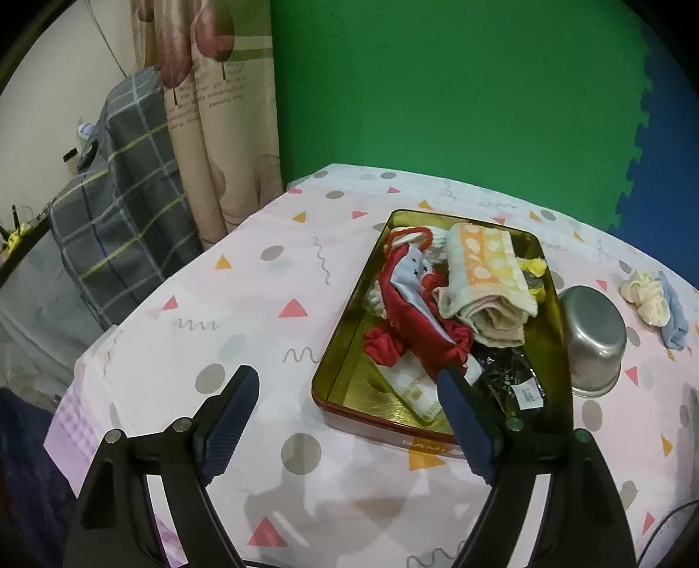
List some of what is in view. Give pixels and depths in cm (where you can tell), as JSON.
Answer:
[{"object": "cream scrunchie", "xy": [647, 297]}, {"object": "upturned metal bowl", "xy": [590, 341]}, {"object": "curtain", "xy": [219, 131], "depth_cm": 35.4}, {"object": "gold tin box", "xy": [345, 380], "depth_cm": 20.6}, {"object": "folded blue cloth", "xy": [673, 319]}, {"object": "red cloth", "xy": [411, 328], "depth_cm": 15.2}]

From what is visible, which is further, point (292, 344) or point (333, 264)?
point (333, 264)

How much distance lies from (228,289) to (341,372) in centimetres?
17.2

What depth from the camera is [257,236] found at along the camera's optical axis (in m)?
0.368

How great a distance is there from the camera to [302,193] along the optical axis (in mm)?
457

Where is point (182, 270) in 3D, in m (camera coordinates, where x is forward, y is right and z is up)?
(0.327, -0.232, 0.037)

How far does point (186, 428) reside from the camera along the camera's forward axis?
2.64 inches

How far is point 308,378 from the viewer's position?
0.211m

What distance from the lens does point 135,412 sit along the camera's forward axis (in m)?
0.183

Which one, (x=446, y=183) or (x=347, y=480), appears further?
(x=446, y=183)

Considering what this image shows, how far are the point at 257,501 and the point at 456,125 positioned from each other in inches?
22.79

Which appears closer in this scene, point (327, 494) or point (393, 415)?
point (327, 494)

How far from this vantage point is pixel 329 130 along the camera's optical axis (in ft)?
1.714

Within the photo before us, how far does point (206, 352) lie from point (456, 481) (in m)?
0.243

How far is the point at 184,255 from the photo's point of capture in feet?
2.177

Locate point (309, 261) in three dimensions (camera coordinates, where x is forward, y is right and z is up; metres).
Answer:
(0.315, -0.046, 0.042)

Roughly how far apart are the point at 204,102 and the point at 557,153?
23.68 inches

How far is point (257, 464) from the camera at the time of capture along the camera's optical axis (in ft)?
0.532
